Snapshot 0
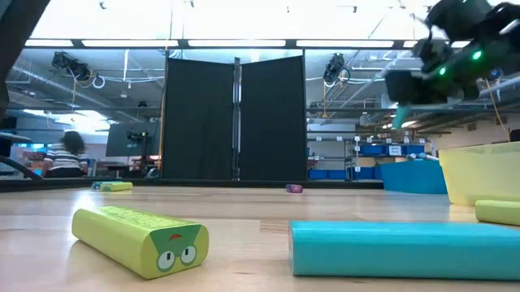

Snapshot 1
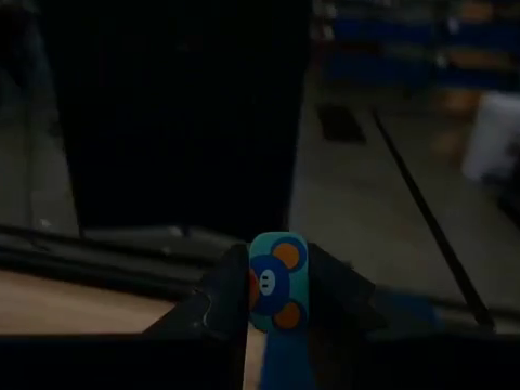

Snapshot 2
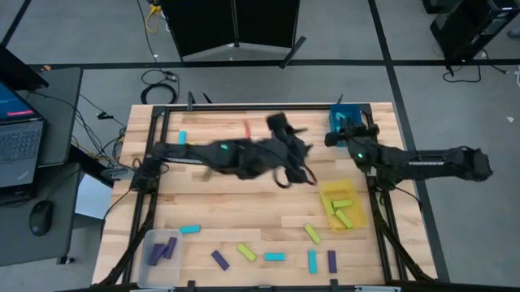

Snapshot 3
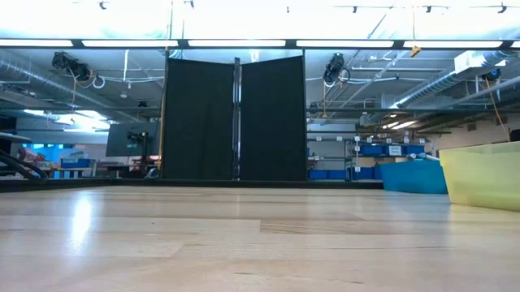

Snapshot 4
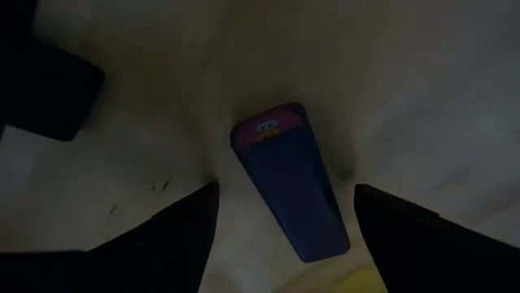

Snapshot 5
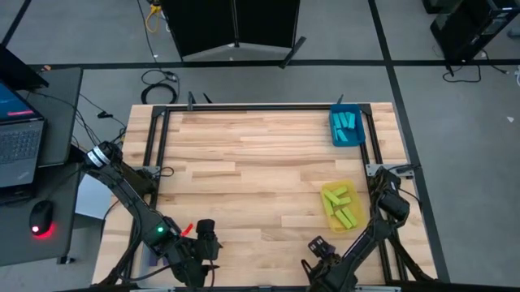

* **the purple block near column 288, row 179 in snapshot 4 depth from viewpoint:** 0.1m
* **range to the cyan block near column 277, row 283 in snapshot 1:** 0.1m
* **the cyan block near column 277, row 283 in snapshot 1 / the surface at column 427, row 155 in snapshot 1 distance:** 3.5m
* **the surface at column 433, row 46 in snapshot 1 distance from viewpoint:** 4.6m
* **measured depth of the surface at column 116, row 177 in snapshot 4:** 0.1m
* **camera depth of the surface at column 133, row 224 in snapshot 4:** 0.1m
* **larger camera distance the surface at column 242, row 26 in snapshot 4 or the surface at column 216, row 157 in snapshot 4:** The surface at column 216, row 157 in snapshot 4
